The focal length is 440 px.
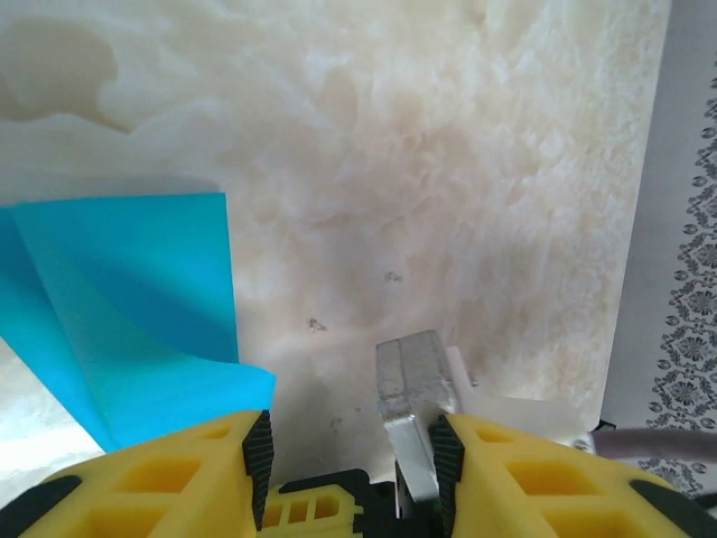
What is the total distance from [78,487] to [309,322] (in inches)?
5.30

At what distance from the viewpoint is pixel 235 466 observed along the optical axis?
71 millimetres

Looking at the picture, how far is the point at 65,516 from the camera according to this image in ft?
0.18

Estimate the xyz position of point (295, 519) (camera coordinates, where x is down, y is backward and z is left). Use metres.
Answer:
(0.096, -0.170, 0.022)

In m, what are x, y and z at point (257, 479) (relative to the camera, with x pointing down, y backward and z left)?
(0.040, -0.085, 0.018)

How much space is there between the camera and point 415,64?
0.703ft

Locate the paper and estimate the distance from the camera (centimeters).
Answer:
(124, 304), 13.8 centimeters

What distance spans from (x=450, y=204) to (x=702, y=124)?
1.641ft

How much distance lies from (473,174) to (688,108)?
481 millimetres

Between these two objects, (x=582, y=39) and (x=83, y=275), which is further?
(x=582, y=39)

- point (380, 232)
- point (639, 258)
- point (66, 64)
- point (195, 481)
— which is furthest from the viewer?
point (639, 258)

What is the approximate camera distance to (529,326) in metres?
0.36

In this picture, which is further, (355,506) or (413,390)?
(355,506)

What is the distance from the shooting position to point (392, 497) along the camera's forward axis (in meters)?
0.17

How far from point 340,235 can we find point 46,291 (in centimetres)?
11.3

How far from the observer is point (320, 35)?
0.17 meters

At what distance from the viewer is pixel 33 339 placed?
0.12 metres

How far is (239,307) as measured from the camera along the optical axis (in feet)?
0.55
